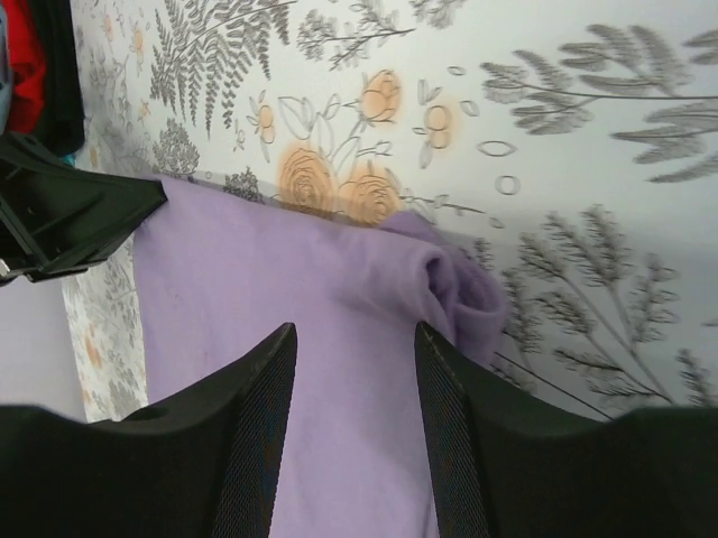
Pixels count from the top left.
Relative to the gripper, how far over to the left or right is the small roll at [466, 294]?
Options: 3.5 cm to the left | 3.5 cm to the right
3.5 cm to the right
